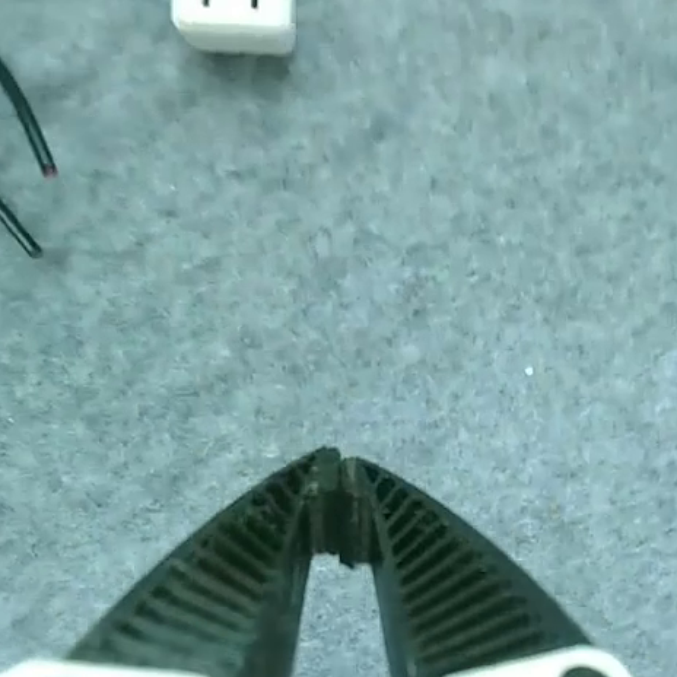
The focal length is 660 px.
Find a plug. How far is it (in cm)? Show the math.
Location: (212, 25)
Edge pixels: (177, 27), (295, 27)
Apparent size = 295 - 177 = 118 px
True size: about 2.9 cm
Depth = focal length * true size / apparent size = 660 * 2.9 / 118 = 16.2 cm
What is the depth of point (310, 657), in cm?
21.5
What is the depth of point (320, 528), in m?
0.11
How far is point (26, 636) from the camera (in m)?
0.22
